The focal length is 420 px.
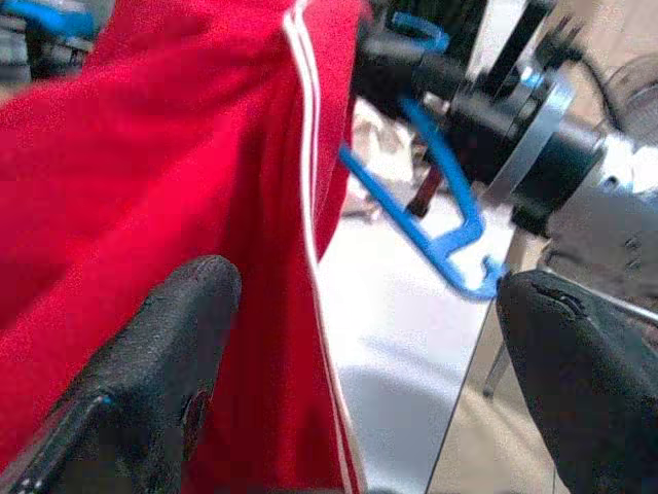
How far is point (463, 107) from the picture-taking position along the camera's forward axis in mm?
175

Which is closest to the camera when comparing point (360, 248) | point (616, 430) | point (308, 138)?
point (616, 430)

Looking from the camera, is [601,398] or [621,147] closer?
[601,398]

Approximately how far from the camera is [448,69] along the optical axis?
18.2cm

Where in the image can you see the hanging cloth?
(186,154)

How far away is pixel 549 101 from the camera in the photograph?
0.164 metres

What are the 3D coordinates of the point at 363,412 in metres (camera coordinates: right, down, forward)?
(0.020, 0.103, 0.261)

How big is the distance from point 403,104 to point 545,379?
0.143 metres

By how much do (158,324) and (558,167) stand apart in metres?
0.166

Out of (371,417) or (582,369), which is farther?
(371,417)

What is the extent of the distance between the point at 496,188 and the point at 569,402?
0.124 m

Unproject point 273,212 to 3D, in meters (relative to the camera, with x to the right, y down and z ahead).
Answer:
(-0.020, -0.012, 0.140)

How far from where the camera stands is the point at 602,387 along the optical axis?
6.4 cm

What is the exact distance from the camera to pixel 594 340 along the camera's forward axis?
0.221 ft

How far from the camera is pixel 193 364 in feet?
0.236

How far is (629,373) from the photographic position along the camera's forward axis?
0.060m

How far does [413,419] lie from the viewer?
263 mm

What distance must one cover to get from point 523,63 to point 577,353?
153mm
